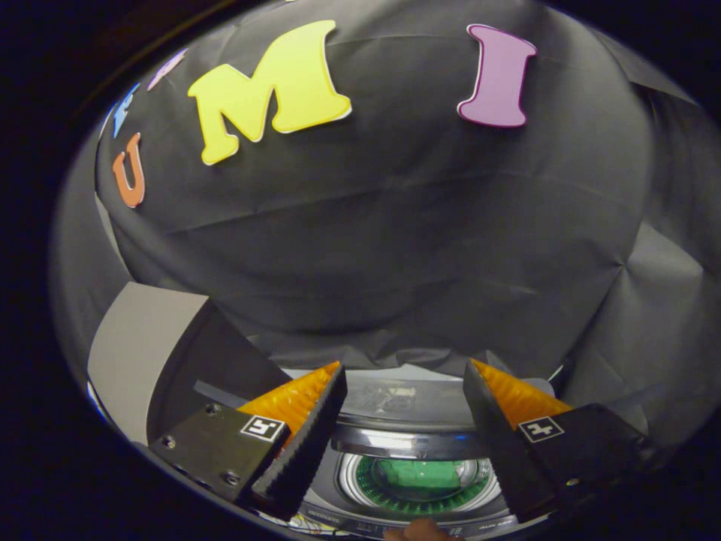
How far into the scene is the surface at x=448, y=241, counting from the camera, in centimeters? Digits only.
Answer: 53.2
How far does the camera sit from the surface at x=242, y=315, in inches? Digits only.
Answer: 34.3
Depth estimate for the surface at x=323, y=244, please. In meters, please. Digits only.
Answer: 0.571
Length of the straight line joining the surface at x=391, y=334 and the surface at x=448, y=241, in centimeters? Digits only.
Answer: 53.1
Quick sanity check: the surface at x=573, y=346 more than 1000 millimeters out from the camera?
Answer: No.
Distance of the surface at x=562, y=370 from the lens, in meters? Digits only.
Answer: 0.509
